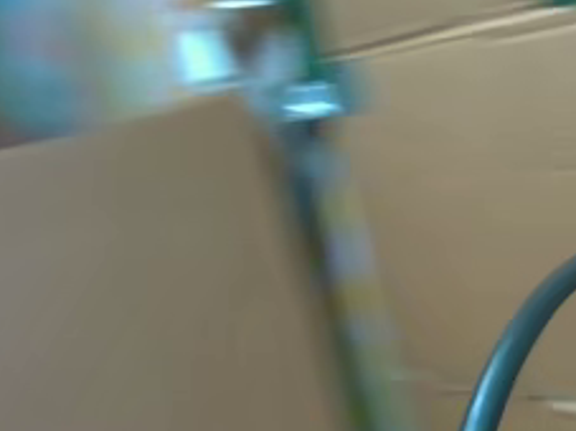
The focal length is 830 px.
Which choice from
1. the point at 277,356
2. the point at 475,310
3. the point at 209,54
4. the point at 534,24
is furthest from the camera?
the point at 209,54

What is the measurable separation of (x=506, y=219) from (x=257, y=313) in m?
0.255

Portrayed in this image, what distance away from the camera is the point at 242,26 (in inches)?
29.64

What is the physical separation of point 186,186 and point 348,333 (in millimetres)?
198

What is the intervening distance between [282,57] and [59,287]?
0.258m

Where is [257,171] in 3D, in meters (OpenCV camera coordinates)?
(-0.023, -0.039, 0.747)

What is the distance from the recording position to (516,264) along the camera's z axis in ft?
1.911

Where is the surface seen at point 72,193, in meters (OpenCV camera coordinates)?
(-0.156, -0.016, 0.666)

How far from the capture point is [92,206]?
67.3 cm

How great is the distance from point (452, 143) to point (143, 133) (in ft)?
0.828

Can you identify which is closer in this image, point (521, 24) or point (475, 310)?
point (521, 24)

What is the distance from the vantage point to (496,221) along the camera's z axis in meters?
0.587

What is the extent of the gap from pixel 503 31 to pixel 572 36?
5.4cm

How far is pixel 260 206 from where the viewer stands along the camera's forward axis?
0.746m

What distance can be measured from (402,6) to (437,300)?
0.233m

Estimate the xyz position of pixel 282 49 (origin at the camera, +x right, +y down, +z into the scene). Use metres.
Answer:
(-0.001, -0.141, 0.719)

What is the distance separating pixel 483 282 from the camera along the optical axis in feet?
2.012

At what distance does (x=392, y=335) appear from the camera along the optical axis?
719 millimetres

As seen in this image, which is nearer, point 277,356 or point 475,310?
point 475,310

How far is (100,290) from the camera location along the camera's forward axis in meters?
0.672

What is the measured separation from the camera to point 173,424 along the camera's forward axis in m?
0.696

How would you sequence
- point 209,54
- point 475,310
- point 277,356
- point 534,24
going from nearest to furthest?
point 534,24 → point 475,310 → point 277,356 → point 209,54

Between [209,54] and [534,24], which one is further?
[209,54]
